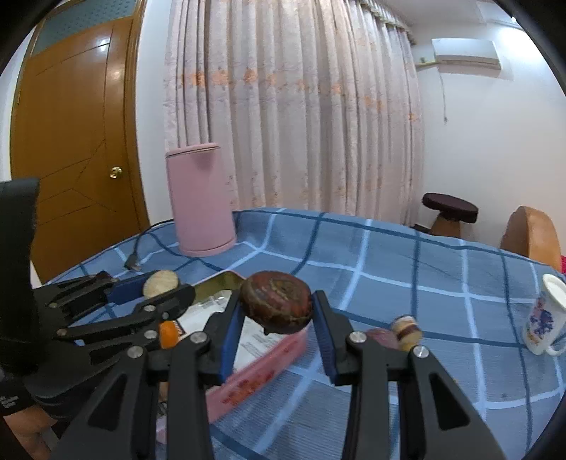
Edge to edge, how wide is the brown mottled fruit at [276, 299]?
0.034 metres
